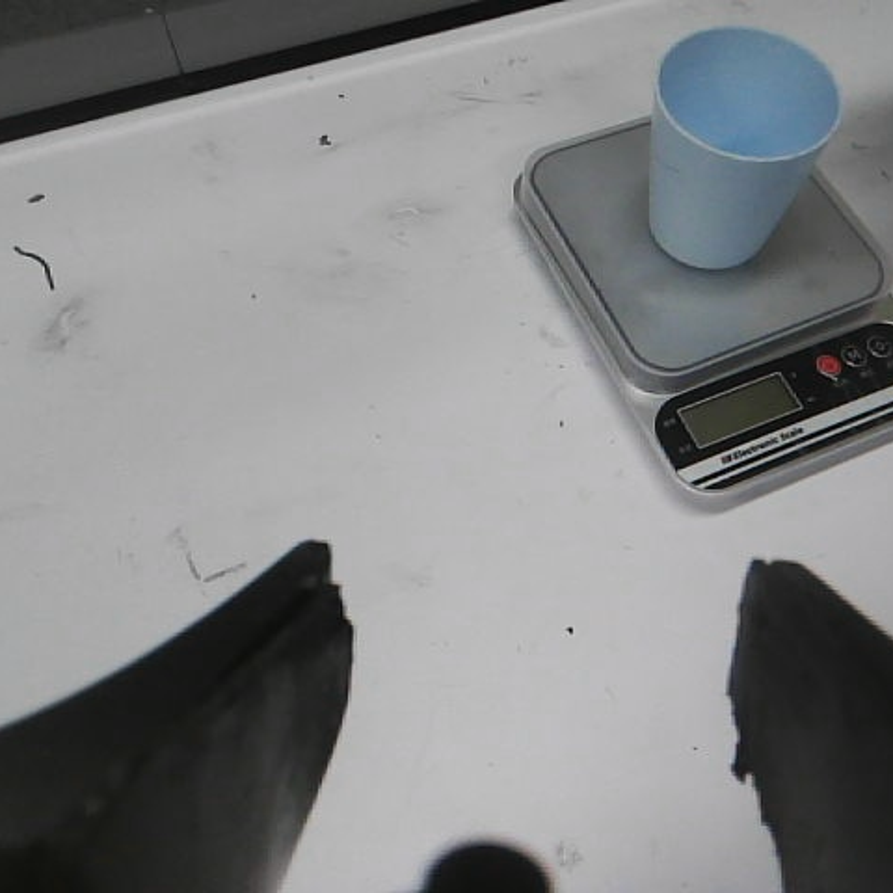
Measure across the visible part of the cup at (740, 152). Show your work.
Actual span ≈ 6.7 cm
Endpoints: (653, 109), (801, 183)
Span in pixels = √((801 - 653)² + (183 - 109)²) = 165 px
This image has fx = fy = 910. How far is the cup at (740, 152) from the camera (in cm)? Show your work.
Depth = focal length × actual span / span in pixels = 910 × 6.7 / 165 = 37.0 cm
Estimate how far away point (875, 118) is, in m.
0.541
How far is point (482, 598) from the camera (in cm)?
37.6
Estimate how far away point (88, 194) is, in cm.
47.1
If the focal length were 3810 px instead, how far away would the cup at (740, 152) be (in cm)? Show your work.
Depth = focal length × actual span / span in pixels = 3810 × 6.7 / 165 = 154.7 cm
